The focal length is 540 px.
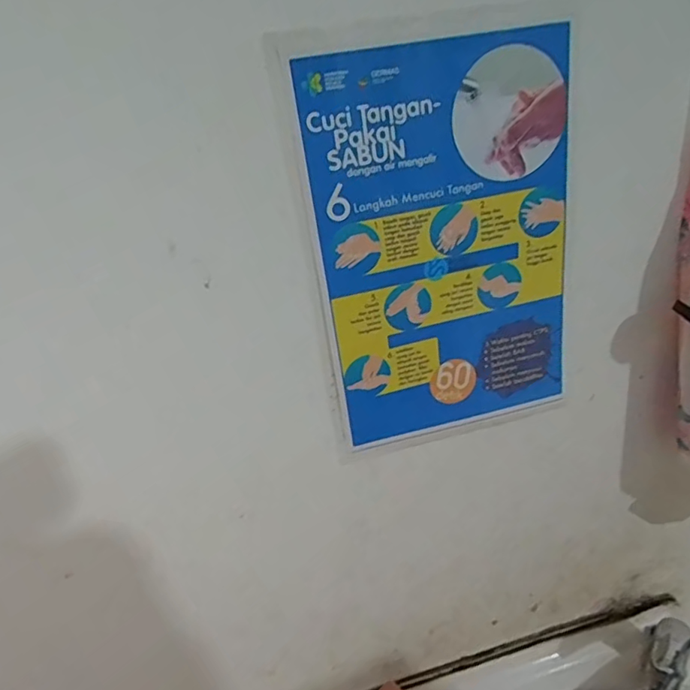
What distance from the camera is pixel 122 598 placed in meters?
0.450

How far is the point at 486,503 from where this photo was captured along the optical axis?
0.514 m

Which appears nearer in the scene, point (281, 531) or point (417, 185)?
point (417, 185)

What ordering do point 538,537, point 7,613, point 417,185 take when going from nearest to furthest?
point 417,185 → point 7,613 → point 538,537

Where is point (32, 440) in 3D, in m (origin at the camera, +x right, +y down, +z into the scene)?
(-0.219, 0.067, 0.384)

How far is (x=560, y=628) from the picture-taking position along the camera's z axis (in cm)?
60.9

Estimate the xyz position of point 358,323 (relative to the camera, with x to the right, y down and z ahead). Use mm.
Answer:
(10, -16, 401)

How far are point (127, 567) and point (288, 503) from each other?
135mm

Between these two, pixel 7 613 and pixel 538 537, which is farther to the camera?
pixel 538 537

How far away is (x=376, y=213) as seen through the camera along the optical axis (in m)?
0.374

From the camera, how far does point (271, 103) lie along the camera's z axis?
335mm

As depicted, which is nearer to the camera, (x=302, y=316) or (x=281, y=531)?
(x=302, y=316)

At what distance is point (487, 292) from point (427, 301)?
0.164 feet

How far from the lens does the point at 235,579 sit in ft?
1.532

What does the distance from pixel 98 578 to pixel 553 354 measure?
1.351 feet

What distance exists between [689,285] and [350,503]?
337 mm

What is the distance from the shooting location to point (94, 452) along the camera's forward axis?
1.292ft

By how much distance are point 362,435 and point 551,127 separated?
27.2 cm

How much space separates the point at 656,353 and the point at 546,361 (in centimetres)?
10.9

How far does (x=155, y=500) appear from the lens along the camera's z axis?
41.8 cm

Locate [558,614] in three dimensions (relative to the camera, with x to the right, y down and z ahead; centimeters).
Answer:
(23.8, 29.9, 60.3)

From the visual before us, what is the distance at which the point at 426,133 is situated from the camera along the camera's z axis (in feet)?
1.190

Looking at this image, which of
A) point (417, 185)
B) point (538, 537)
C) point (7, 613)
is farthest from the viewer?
point (538, 537)
